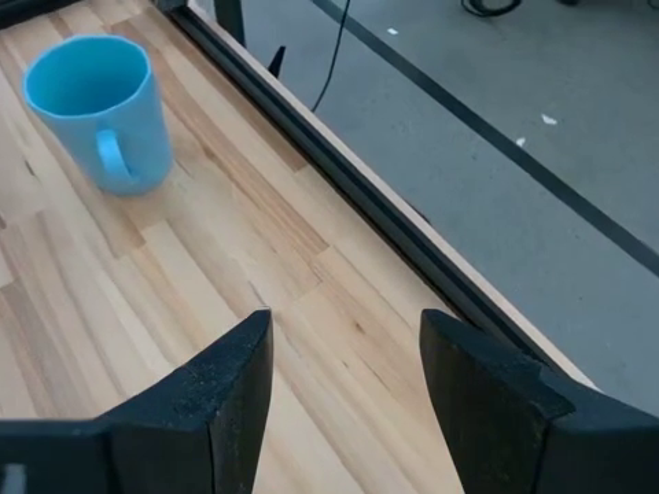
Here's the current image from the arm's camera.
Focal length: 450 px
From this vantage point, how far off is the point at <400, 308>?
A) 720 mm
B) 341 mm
B
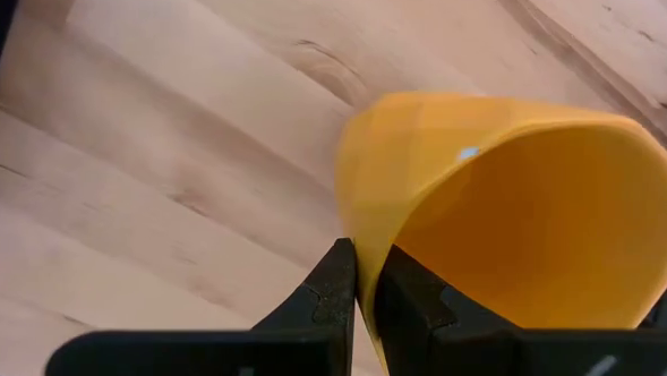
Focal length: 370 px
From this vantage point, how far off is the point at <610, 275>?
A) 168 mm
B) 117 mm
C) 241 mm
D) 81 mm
B
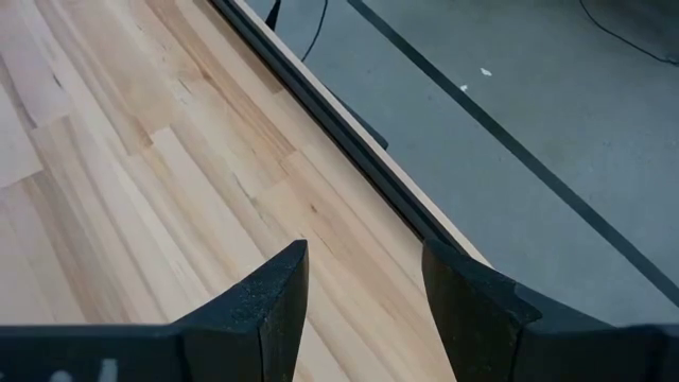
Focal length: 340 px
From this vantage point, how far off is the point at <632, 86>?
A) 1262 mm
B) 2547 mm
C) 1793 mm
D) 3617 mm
C
